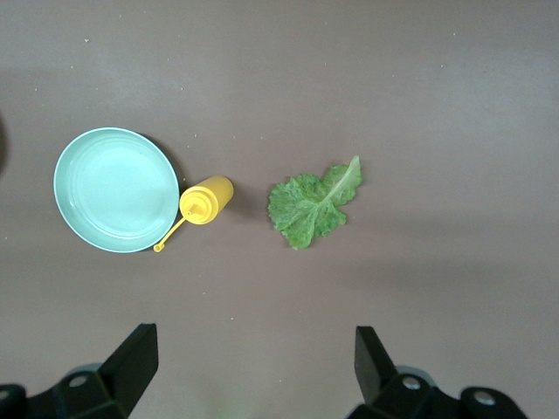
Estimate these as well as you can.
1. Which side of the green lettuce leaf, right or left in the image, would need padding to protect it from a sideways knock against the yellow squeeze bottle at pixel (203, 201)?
left
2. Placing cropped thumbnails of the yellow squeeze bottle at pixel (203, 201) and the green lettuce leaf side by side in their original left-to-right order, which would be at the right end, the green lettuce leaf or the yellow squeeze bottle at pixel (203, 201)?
the green lettuce leaf
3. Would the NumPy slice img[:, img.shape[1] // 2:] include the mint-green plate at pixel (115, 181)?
no
